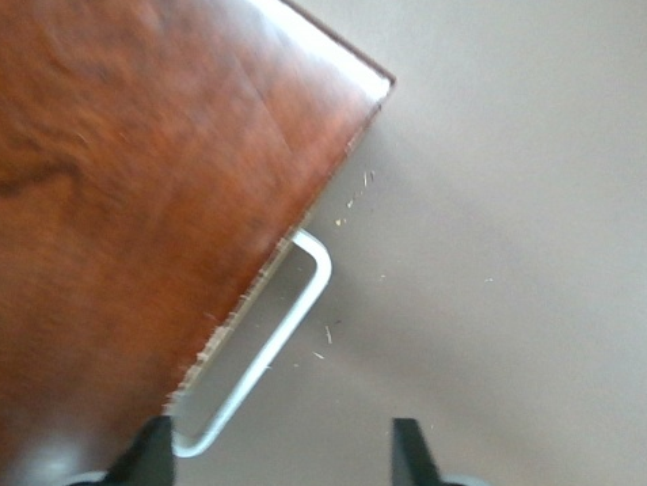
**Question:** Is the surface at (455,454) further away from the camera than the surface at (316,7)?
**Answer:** yep

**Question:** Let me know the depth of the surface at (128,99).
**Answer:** 232 mm

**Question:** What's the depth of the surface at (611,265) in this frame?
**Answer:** 462 mm

